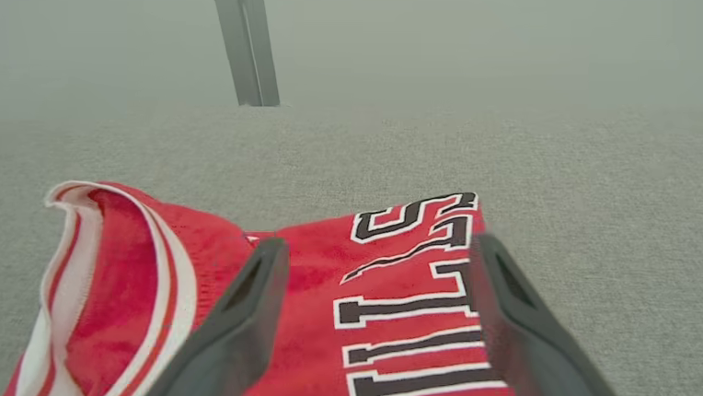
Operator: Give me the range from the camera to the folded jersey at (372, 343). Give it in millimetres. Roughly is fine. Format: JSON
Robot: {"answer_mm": 169}
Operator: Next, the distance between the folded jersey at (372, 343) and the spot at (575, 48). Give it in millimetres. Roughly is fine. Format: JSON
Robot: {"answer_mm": 637}
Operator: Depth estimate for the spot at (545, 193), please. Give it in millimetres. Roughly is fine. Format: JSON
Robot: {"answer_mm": 290}
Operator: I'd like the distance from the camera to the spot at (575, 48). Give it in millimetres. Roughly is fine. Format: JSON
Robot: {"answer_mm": 652}
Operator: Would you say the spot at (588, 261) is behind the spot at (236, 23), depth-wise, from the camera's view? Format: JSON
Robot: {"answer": false}
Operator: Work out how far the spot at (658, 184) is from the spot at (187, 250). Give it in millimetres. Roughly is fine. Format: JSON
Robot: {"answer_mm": 295}
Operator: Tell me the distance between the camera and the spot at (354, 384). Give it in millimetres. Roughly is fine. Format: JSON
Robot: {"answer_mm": 156}
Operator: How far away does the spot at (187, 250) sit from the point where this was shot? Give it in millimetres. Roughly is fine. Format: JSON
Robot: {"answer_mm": 209}
